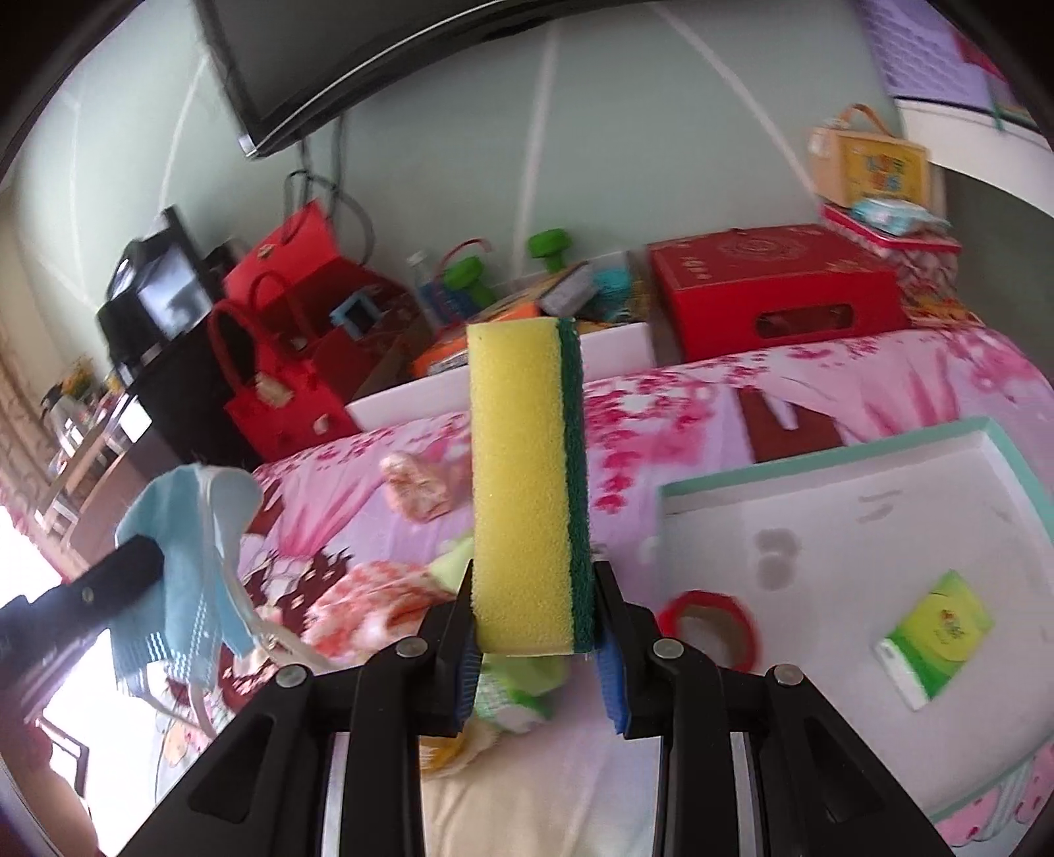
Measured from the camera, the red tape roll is 191mm away.
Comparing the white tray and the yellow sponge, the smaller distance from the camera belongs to the yellow sponge.
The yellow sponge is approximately 28mm in width.
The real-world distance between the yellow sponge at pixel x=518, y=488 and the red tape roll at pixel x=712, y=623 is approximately 158mm.
